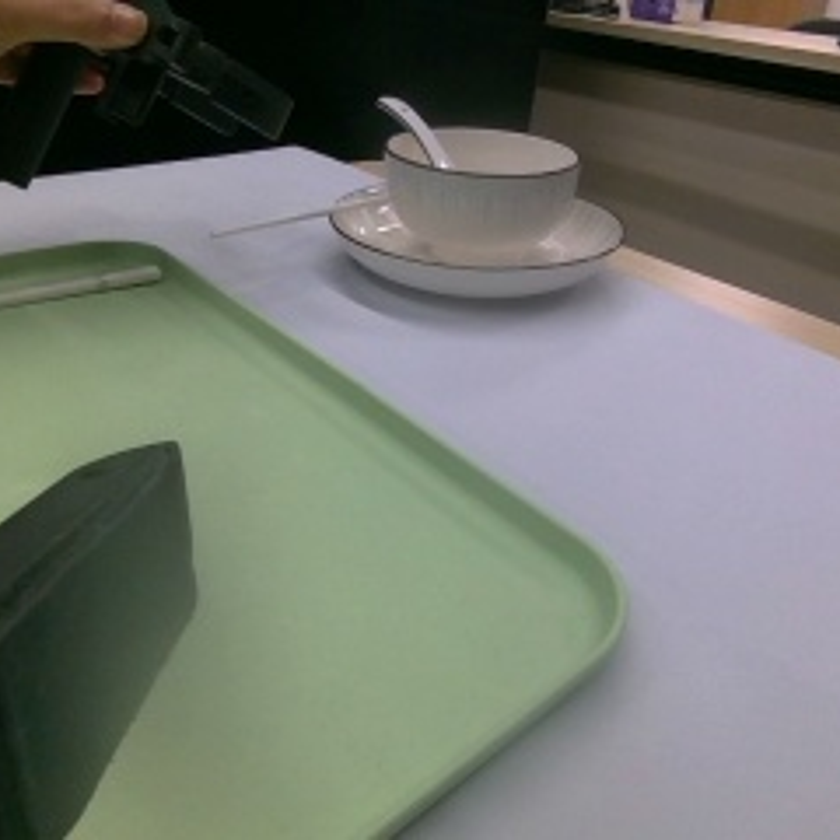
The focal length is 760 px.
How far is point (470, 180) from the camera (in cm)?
39.5
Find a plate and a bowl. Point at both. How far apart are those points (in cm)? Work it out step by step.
Plate: at (537, 271), depth: about 40.4 cm
Bowl: at (488, 204), depth: about 40.5 cm
Difference across the image: about 4.4 cm
Depth difference = 40.5 - 40.4 = 0.1 cm
Total distance = sqrt(difference across the image^2 + depth difference^2) = sqrt(4.4^2 + 0.1^2) = 4.4 cm
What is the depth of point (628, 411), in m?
0.34
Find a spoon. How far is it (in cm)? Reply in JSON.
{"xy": [400, 113], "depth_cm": 46.2}
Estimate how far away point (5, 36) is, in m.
0.34
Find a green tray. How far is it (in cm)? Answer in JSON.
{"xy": [411, 614], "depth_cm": 22.5}
